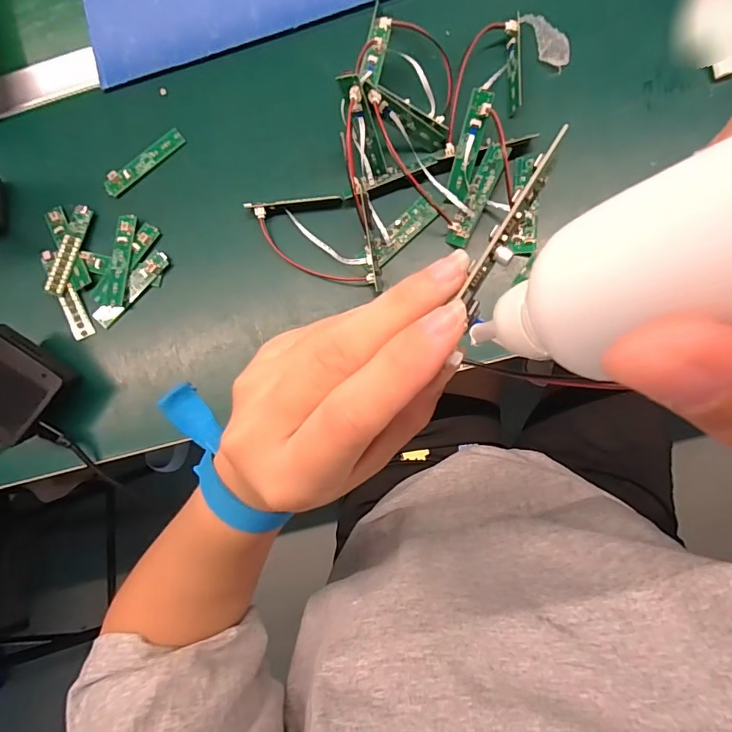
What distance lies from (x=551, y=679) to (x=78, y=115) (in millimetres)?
585

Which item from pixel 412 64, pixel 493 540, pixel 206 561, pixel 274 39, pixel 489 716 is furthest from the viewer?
pixel 274 39

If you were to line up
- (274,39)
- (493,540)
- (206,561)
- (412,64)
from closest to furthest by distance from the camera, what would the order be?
1. (206,561)
2. (493,540)
3. (412,64)
4. (274,39)

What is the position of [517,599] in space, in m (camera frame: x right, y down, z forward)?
(0.087, 0.133, 0.253)

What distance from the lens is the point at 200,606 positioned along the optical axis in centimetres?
26.7

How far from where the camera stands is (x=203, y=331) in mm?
407

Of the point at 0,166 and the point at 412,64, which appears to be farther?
the point at 0,166

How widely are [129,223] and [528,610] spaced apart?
1.428 feet

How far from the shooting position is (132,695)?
0.239 meters

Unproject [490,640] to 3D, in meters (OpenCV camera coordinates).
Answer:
(0.064, 0.140, 0.227)

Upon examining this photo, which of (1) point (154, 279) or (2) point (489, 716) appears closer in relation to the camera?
(2) point (489, 716)

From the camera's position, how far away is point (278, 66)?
0.421m

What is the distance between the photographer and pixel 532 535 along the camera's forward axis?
0.968 feet

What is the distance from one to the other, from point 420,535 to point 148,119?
1.446 ft

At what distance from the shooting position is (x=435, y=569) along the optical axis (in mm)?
275

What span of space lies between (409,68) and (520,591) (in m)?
0.403

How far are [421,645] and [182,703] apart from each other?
0.130 m

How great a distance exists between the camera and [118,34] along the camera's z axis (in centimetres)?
44.0

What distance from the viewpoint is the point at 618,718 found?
194 millimetres

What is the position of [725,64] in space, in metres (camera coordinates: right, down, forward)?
(0.295, -0.246, 0.368)

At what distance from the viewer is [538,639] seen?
22.7cm

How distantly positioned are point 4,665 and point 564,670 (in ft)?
4.573

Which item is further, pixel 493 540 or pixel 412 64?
pixel 412 64
